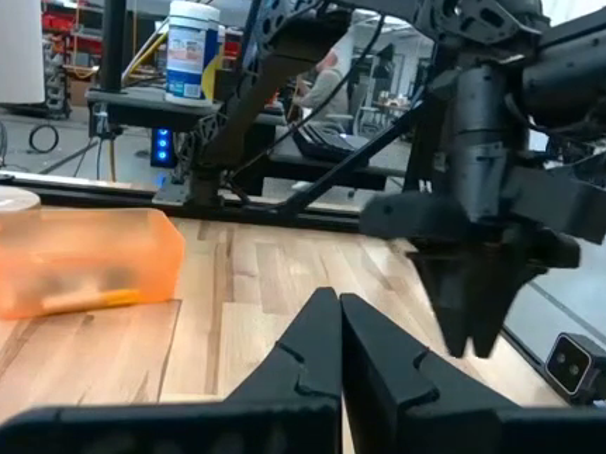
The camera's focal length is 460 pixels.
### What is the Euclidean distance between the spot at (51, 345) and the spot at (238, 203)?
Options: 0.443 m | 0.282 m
0.443 m

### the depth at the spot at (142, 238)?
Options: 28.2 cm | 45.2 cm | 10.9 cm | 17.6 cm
45.2 cm

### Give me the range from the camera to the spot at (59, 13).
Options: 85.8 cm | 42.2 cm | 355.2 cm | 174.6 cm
355.2 cm

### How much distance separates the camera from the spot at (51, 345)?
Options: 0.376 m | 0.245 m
0.376 m

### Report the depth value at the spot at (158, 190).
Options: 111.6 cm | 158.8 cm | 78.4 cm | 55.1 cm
78.4 cm

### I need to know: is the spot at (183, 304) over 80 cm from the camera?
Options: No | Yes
No

